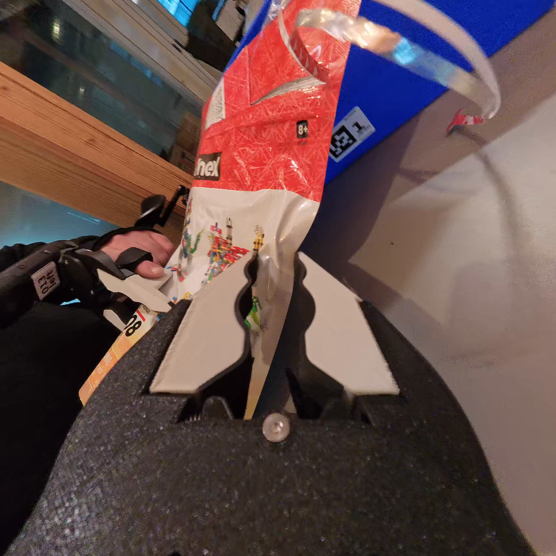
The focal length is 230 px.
camera range to the blue box located at (391, 81) (m): 0.166
camera range to the surface at (129, 166) (m): 0.599
camera range to the surface at (188, 262) (m): 0.226
camera range to the surface at (224, 164) (m): 0.183
